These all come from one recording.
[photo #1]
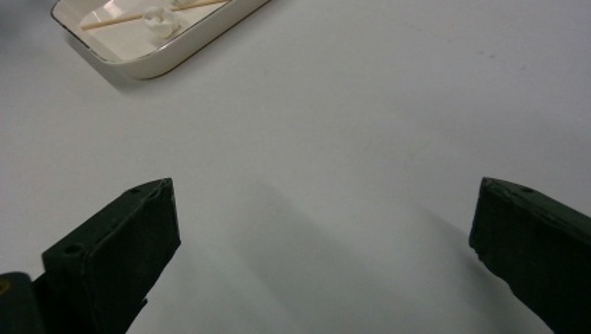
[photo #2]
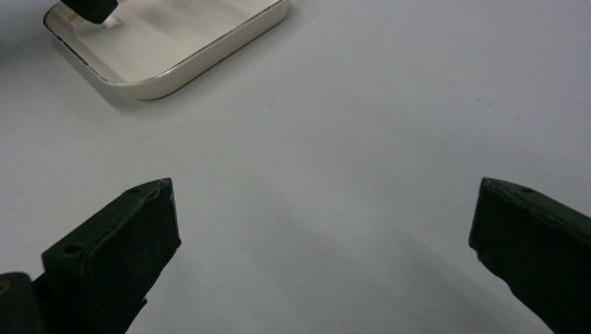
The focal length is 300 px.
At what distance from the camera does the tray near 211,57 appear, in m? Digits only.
0.189
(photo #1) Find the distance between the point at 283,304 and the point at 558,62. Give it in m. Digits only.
0.163
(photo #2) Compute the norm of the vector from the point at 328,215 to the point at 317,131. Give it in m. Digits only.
0.049
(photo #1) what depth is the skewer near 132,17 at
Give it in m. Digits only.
0.238
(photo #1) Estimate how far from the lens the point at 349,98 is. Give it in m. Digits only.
0.150
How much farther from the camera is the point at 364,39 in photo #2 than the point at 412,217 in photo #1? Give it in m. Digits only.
0.090
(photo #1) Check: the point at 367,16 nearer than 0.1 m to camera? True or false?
False
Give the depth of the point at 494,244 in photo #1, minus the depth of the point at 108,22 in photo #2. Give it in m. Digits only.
-0.168
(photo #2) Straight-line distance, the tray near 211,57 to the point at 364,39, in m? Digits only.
0.101
